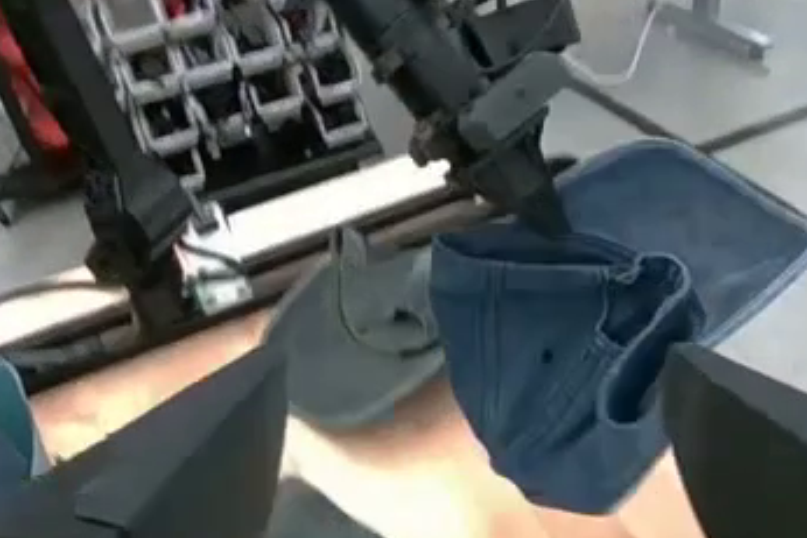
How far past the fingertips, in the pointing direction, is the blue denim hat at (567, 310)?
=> 27.7 cm.
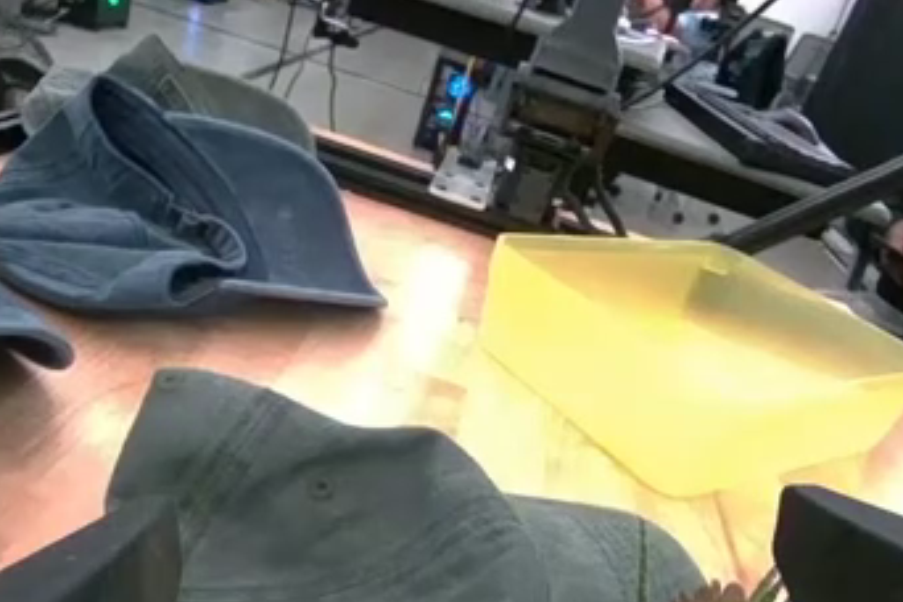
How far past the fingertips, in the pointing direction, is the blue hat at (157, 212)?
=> 39.6 cm.
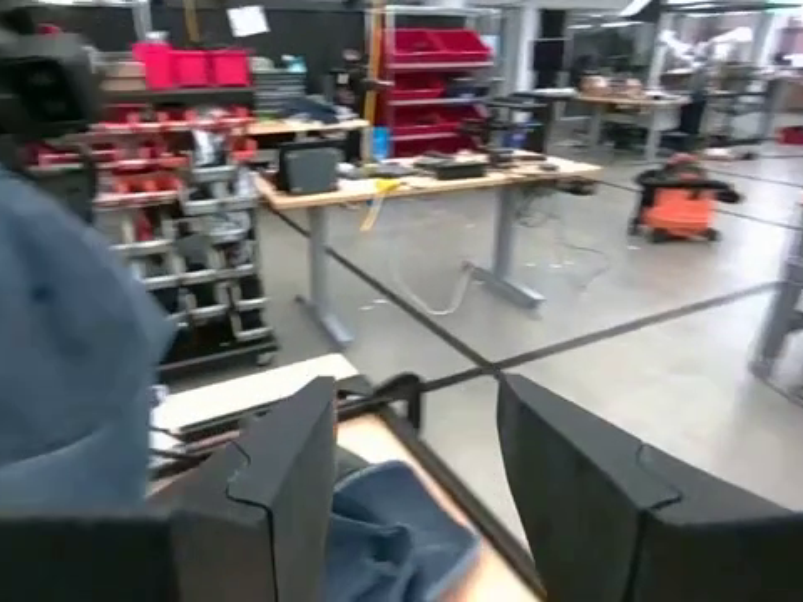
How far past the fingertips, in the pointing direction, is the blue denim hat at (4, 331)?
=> 17.3 cm.
